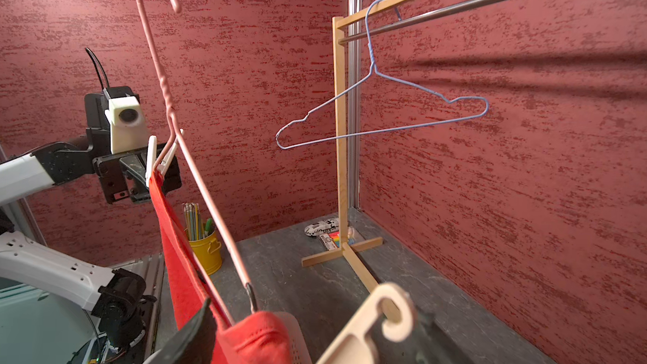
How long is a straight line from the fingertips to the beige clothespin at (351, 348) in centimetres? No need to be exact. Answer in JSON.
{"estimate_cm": 2}
